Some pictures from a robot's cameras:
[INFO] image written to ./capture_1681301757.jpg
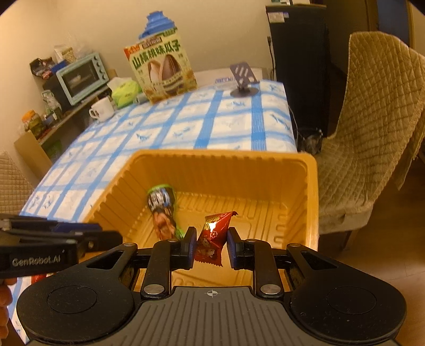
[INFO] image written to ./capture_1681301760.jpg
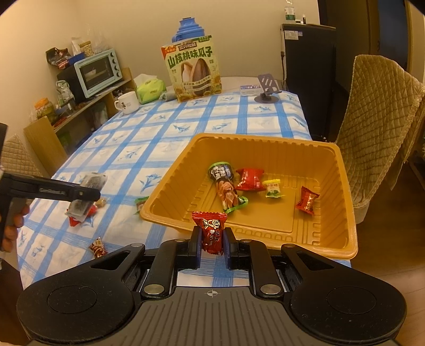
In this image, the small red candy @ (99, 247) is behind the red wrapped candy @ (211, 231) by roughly fifteen centimetres.
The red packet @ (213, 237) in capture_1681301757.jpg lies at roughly thirteen centimetres from the camera.
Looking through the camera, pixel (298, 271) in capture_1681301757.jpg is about seven centimetres away.
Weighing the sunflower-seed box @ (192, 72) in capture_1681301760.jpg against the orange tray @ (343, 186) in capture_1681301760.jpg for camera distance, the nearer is the orange tray.
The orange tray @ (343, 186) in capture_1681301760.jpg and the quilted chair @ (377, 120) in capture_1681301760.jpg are sixty-one centimetres apart.
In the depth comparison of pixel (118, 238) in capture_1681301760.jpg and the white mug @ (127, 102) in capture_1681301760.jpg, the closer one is pixel (118, 238) in capture_1681301760.jpg.
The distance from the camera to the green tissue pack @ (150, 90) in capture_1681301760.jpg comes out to eighty-three centimetres.
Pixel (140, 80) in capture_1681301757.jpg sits sixty centimetres from the camera.
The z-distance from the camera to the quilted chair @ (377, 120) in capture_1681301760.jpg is fifty-four centimetres.
